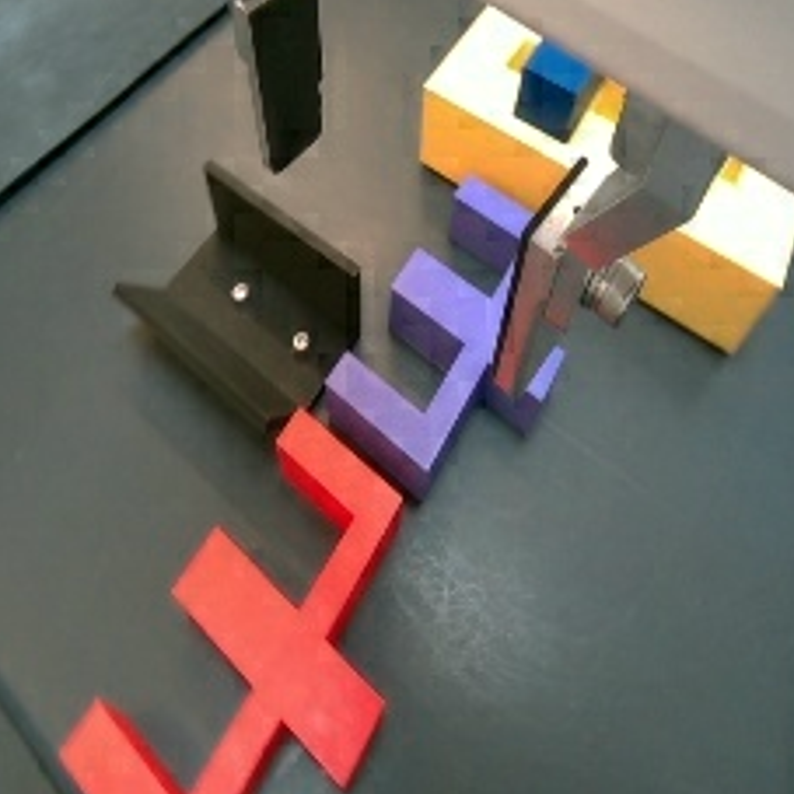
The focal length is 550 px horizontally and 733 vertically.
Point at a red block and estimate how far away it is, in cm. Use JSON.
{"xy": [299, 680], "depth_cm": 23.4}
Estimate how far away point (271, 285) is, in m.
0.358
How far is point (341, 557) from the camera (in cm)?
25.7
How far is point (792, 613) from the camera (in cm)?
27.5
